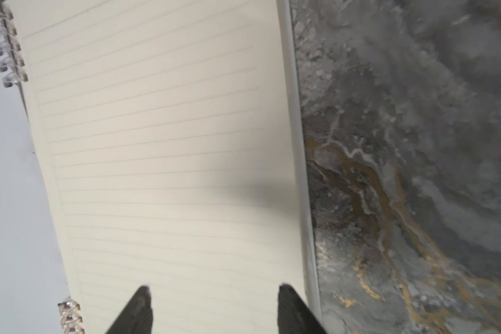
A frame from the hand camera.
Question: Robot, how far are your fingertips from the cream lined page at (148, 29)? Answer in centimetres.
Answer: 12.4 centimetres

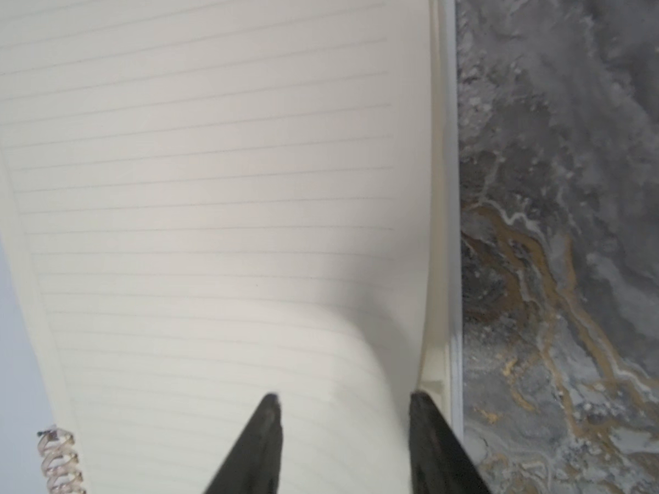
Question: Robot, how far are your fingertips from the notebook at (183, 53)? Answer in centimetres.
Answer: 11.0 centimetres

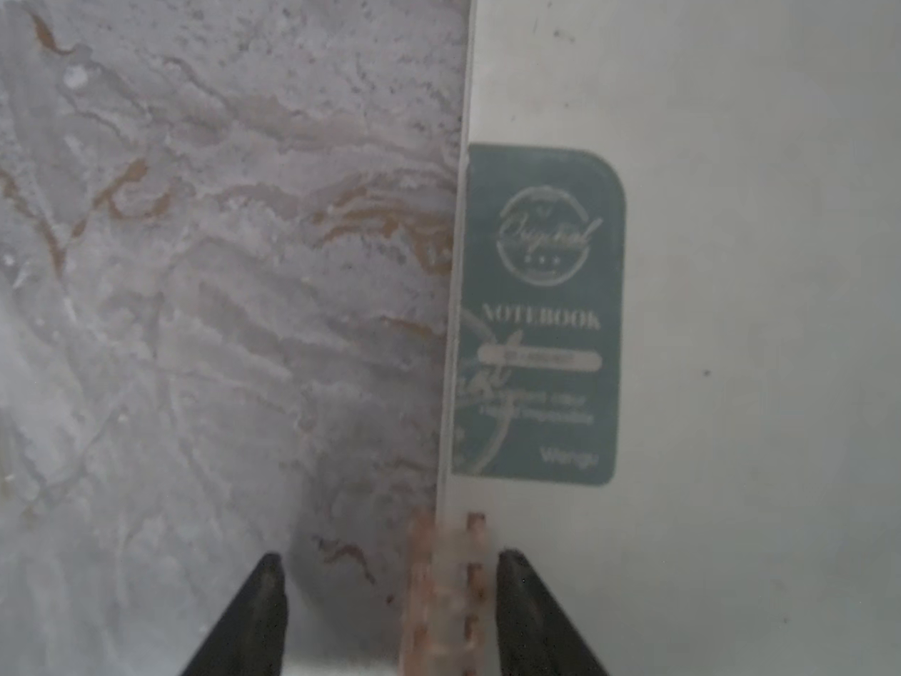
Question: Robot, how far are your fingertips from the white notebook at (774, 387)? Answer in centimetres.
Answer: 8.6 centimetres

